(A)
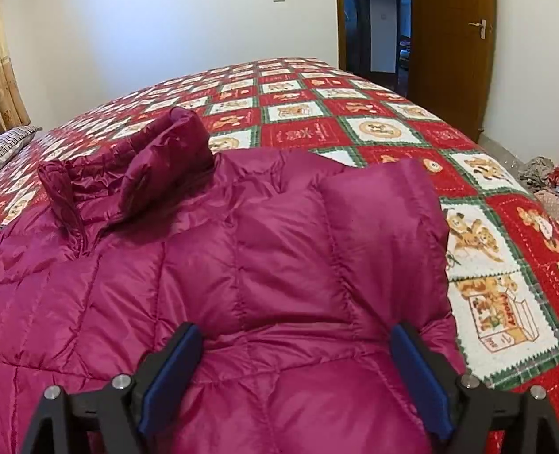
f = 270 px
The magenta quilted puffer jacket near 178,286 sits 119 millimetres from the camera.
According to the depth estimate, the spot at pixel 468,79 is 1415 millimetres from the camera.
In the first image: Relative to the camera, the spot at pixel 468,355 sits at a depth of 97 millimetres.
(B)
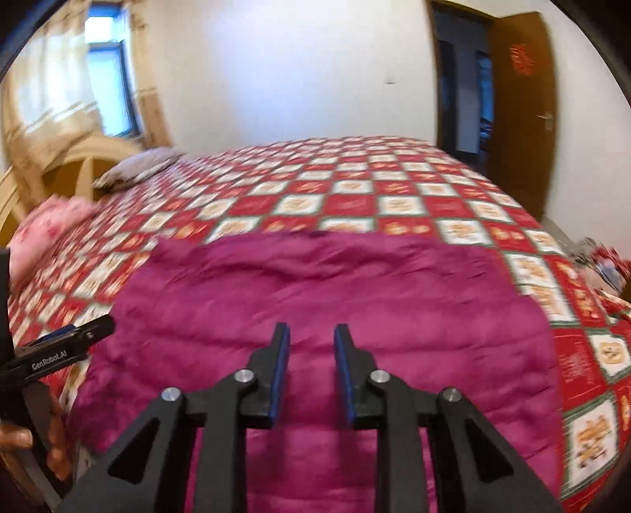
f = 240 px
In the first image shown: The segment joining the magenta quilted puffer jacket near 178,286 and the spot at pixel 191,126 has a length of 117 millimetres.
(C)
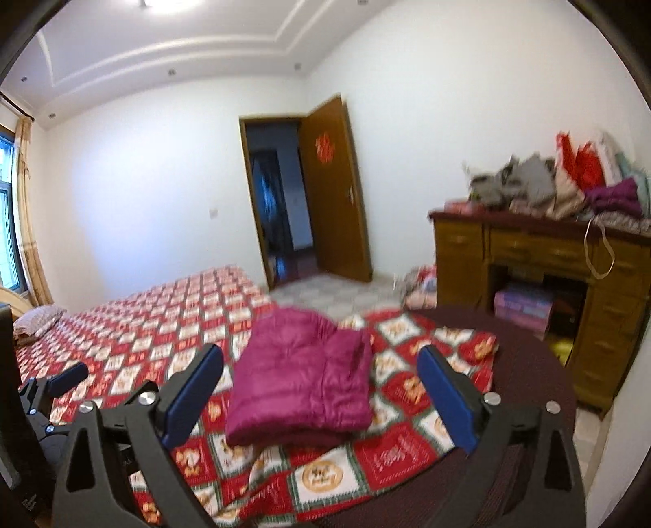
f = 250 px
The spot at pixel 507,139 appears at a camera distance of 965 millimetres.
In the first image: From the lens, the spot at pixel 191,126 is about 178 millimetres away.
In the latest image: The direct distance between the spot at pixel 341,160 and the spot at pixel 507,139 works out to 1660 millimetres.
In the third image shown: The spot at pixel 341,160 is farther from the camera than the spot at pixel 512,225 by 1574 millimetres.
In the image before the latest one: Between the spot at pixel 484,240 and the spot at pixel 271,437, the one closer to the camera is the spot at pixel 271,437.
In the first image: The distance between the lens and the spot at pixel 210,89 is 615 millimetres.
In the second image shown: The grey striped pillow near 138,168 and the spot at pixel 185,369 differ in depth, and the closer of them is the spot at pixel 185,369.
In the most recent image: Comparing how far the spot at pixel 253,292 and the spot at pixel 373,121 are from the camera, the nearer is the spot at pixel 253,292.
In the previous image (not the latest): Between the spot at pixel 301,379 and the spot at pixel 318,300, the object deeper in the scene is the spot at pixel 318,300.
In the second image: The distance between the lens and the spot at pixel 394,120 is 1764 millimetres.
